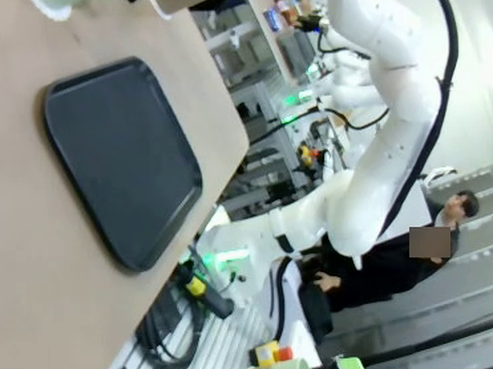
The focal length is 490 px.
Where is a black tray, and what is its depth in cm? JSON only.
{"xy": [124, 150], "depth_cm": 67.5}
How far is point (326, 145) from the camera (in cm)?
266.8
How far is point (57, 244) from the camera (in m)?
0.504
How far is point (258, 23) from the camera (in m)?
2.109
